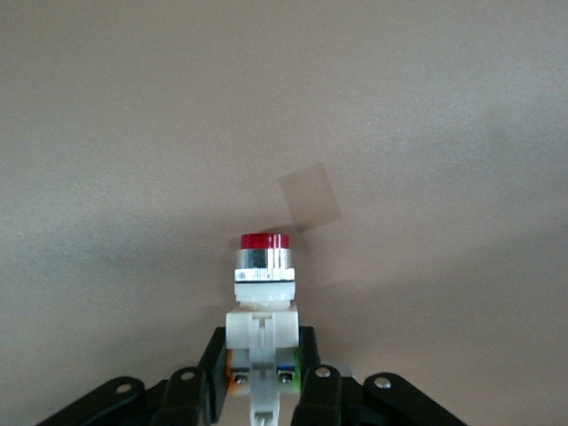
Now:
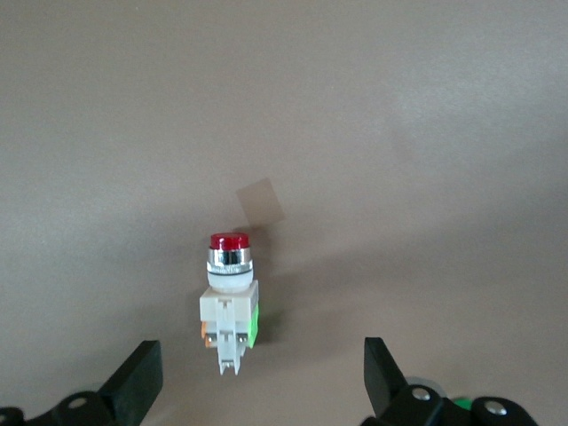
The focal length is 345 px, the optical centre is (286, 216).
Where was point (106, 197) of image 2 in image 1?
[107, 178]
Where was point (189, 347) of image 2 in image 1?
hidden
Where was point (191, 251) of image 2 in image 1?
[214, 255]
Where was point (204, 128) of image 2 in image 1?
[242, 94]
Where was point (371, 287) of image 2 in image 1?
[448, 314]
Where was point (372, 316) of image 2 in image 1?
[446, 351]
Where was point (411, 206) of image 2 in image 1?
[507, 209]
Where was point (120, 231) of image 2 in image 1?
[122, 224]
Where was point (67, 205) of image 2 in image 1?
[55, 186]
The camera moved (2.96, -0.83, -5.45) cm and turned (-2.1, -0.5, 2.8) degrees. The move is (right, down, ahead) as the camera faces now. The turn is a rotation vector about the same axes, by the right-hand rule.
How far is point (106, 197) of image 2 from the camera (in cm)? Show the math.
In image 1: (107, 178)
Lens distortion: small
Without the rotation = (107, 178) rotated by (2.1, 0.5, -2.8) degrees = (108, 174)
Disparity in y = 174 - 197 = -23 px
Pixels from centre = 174 - 216 = -42 px
Depth = (focal length * move down - pixels from centre * move ahead) / disparity = (345 * (-0.83) - (-42) * (-5.45)) / (-23) = (-286.35 - 228.9) / (-23) = -515.25 / (-23) = 22.4 cm
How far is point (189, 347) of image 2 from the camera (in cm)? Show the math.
In image 1: hidden, so can't triangulate
Depth by eye ≈ 24.1 cm
